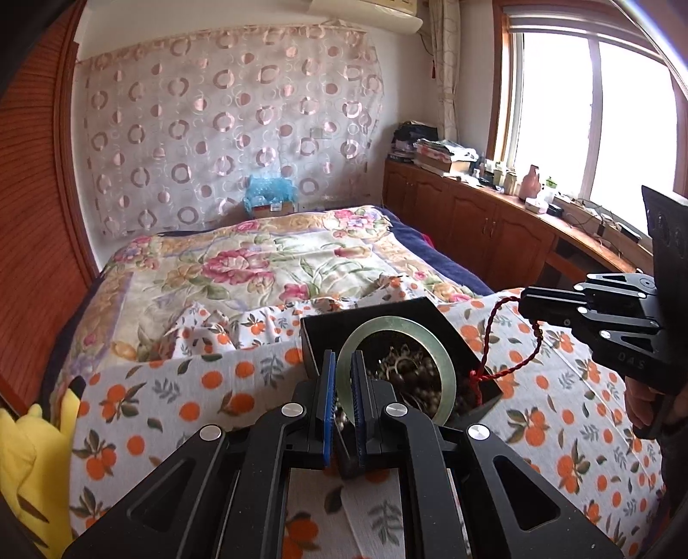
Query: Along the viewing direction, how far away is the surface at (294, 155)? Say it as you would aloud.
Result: One hundred seventy-five centimetres
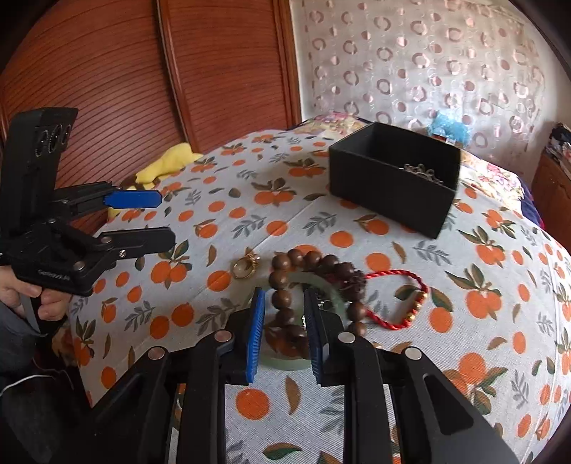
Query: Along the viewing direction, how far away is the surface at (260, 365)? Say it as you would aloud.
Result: Twelve centimetres
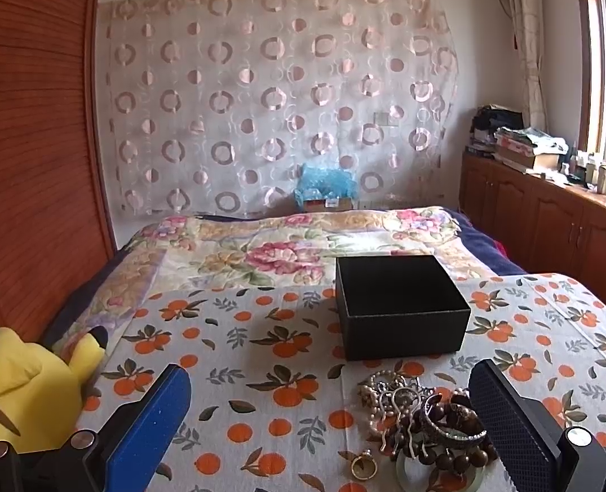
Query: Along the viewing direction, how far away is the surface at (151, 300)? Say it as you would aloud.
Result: Forty-six centimetres
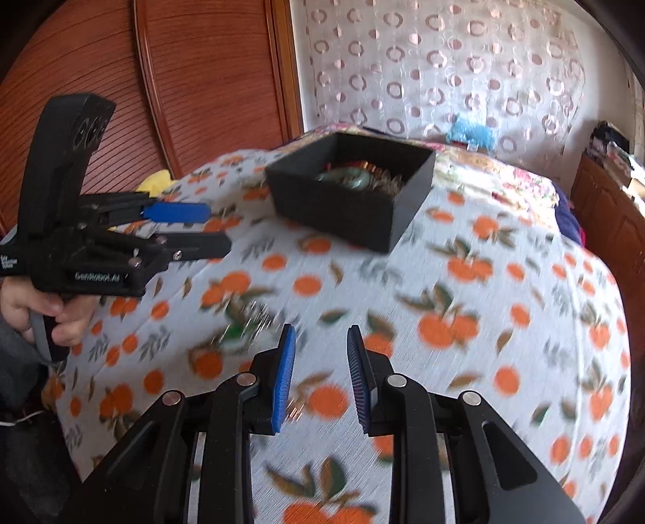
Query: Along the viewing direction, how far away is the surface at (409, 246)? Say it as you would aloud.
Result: Twenty centimetres
